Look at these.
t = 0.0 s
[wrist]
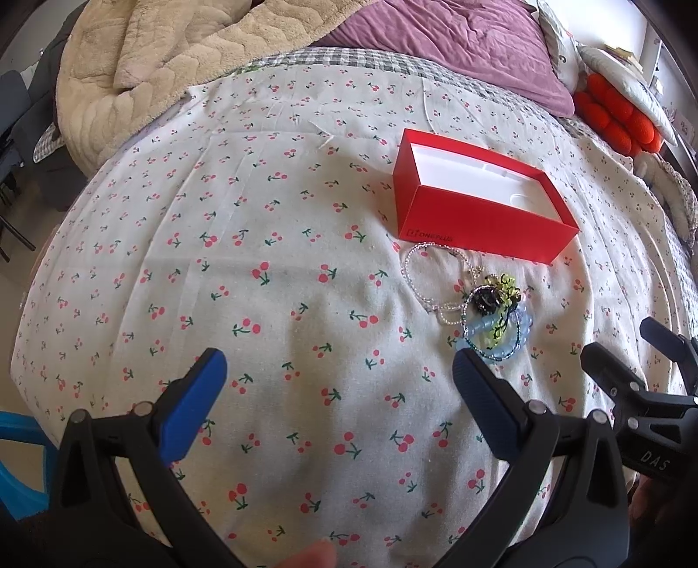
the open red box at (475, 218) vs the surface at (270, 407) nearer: surface at (270, 407)
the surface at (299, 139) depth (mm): 276
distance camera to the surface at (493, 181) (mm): 223
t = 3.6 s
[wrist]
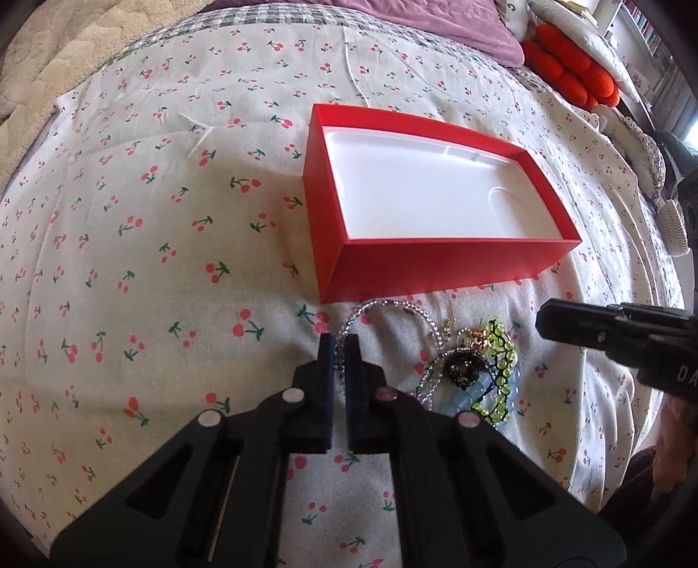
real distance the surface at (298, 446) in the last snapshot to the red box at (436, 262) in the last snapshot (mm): 91
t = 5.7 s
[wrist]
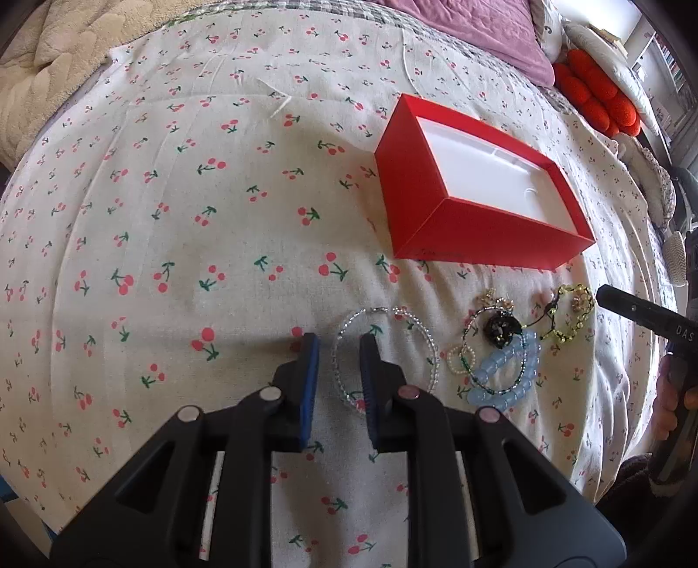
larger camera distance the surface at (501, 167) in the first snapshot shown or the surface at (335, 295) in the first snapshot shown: surface at (501, 167) in the first snapshot shown
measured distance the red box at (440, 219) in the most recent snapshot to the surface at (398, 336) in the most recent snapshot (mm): 63
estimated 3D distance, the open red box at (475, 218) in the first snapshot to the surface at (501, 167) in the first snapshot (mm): 103
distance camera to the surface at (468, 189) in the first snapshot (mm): 209
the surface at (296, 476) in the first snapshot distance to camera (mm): 119
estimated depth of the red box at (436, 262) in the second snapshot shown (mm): 113
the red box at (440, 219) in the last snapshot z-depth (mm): 119
